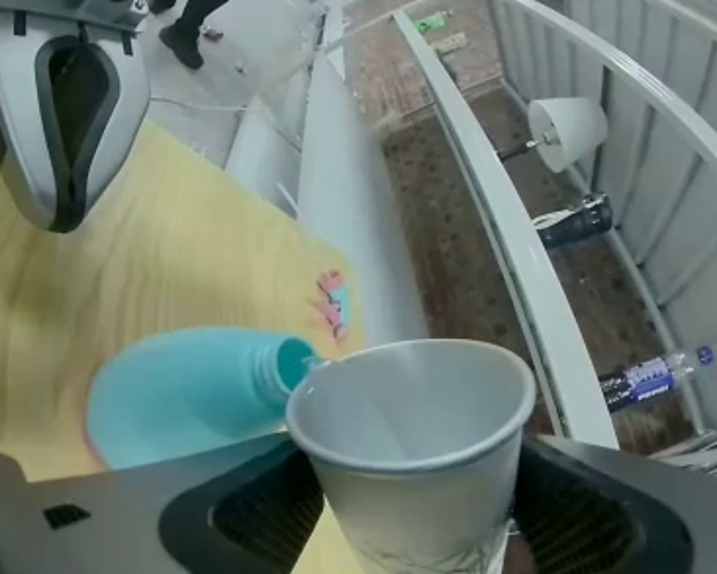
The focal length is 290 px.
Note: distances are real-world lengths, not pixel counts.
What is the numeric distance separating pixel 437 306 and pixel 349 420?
108.8 cm

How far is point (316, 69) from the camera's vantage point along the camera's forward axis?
1140mm

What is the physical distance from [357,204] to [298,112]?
1.71 meters

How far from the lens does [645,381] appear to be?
31.1 cm

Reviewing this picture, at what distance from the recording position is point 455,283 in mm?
1135

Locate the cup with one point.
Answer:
(408, 459)

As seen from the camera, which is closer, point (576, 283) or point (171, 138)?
point (171, 138)

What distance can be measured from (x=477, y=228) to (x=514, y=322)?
0.45 meters

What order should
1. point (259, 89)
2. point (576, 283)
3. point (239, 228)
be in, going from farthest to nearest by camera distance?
point (259, 89)
point (576, 283)
point (239, 228)

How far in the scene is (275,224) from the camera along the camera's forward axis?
0.37 m

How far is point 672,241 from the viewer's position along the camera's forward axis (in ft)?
1.63

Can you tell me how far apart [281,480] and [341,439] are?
2.4 centimetres

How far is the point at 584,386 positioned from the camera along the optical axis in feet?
0.93

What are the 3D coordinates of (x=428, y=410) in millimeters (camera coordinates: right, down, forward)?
(23, 43, 96)

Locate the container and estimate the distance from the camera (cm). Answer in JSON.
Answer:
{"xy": [183, 396], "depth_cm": 10.4}

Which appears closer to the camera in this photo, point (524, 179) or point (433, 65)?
point (433, 65)

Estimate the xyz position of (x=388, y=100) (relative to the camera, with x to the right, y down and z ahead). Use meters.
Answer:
(0.169, -1.301, 1.873)

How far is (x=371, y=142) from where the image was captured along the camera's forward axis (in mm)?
1409

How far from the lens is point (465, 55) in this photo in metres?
1.71
